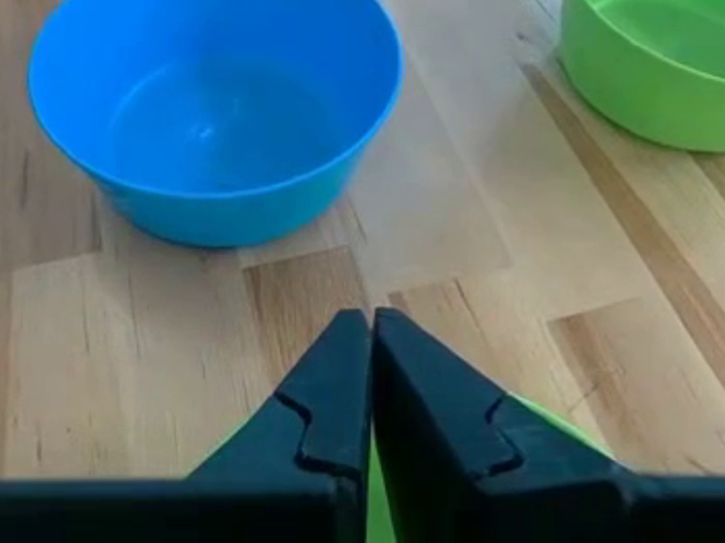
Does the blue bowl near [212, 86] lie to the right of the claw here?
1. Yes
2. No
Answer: 2
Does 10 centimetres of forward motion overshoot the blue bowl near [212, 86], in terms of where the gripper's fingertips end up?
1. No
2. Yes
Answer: 1
